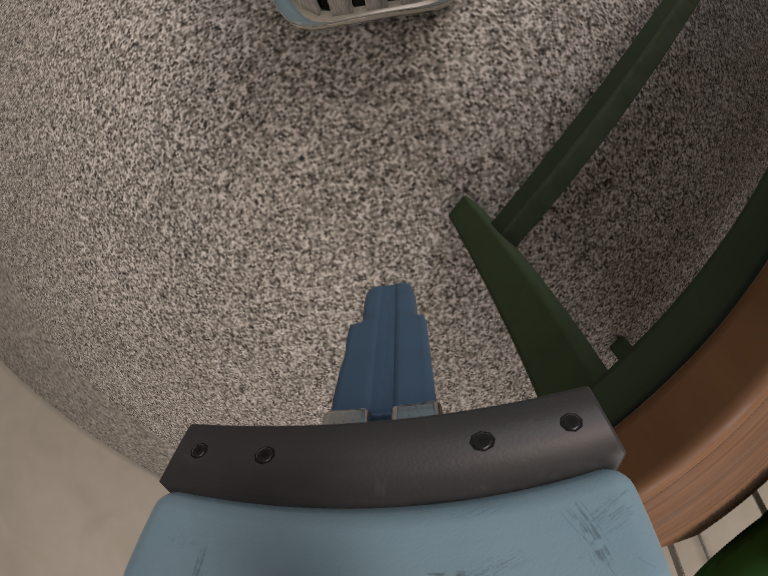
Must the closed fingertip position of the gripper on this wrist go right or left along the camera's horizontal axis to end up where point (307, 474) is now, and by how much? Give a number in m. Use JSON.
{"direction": "left", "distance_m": 0.019}

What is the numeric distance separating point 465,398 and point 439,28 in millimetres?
1312

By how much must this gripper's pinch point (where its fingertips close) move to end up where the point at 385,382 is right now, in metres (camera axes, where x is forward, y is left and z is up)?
(-0.062, 0.004, -0.015)

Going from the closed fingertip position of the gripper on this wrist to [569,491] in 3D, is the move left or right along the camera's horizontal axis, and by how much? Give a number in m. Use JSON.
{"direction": "right", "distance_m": 0.025}

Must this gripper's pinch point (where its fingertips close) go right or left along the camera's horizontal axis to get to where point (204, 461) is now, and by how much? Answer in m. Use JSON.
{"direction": "left", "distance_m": 0.044}

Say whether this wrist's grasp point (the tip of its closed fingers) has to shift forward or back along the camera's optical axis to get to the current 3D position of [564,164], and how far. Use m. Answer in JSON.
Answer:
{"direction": "forward", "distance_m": 0.416}

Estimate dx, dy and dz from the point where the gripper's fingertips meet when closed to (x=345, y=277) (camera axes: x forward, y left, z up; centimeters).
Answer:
(88.6, 12.4, 4.3)

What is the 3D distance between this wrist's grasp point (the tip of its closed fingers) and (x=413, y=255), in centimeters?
85.9

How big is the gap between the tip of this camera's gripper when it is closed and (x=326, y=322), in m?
0.999

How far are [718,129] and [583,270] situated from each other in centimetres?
83.7

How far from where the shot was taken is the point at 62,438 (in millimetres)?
1511

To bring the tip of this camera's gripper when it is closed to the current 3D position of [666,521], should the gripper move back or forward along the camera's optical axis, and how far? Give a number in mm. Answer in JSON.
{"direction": "forward", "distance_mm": 59}

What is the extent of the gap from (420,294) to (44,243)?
64.68 inches

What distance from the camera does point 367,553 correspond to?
3.9 cm

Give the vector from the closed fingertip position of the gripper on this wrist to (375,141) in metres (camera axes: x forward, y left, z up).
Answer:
(0.680, 0.027, 0.397)

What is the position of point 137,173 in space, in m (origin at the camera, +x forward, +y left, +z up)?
(0.843, 0.796, 0.370)

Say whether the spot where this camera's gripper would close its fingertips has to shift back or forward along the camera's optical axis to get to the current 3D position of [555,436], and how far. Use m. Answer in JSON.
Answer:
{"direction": "back", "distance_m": 0.101}

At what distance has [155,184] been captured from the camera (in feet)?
2.845

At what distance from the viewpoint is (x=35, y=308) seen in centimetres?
112.5

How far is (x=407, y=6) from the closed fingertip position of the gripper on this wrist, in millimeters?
696
